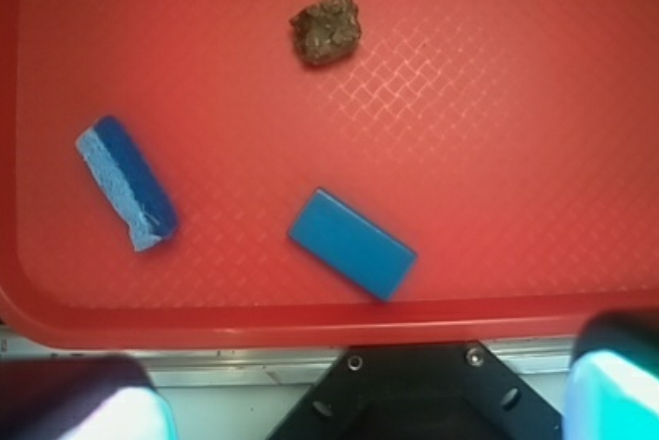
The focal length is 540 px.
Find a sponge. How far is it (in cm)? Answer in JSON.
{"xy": [127, 182], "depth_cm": 24.4}
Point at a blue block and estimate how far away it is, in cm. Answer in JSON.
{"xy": [351, 245], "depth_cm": 25.6}
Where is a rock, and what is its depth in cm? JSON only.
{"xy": [327, 28], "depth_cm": 26.4}
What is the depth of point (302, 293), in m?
0.26
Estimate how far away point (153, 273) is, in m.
0.26
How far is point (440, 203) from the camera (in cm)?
26.7
